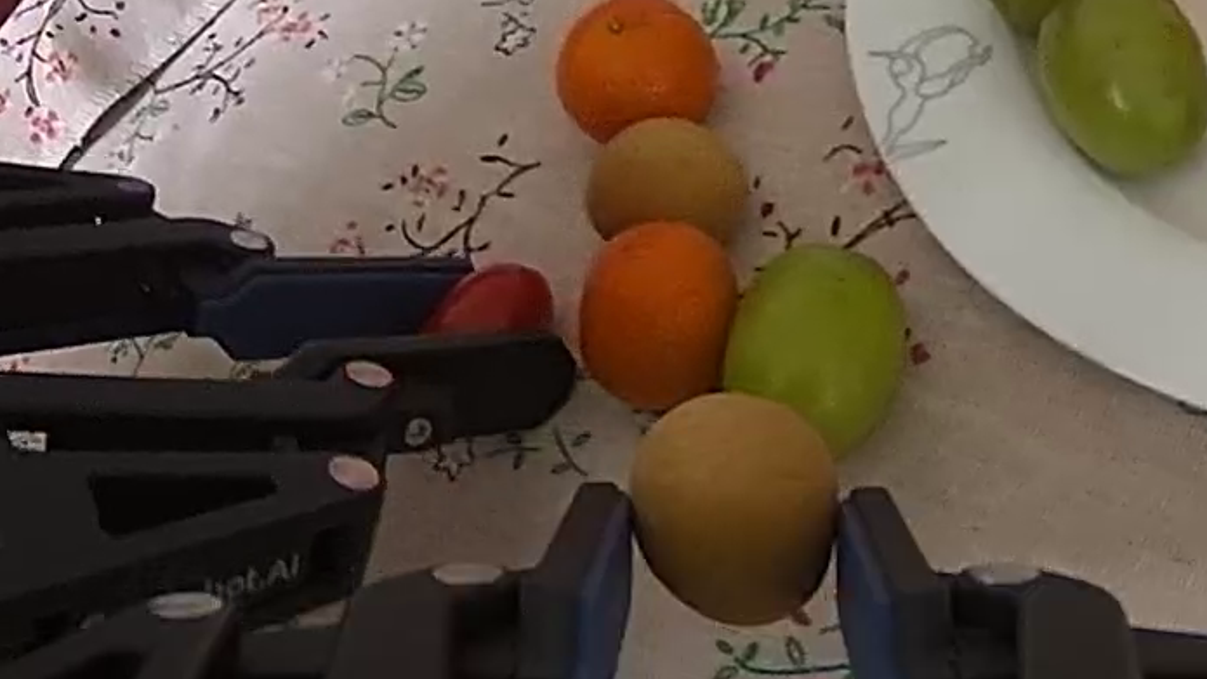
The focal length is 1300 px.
Would taping a card over the right half of the image leave the green fruit near (818, 344) mostly uncovered?
no
In image coordinates where y increases downward, which object has the bigger y value: the green fruit near (818, 344) or the brown round fruit near (733, 504)?
the brown round fruit
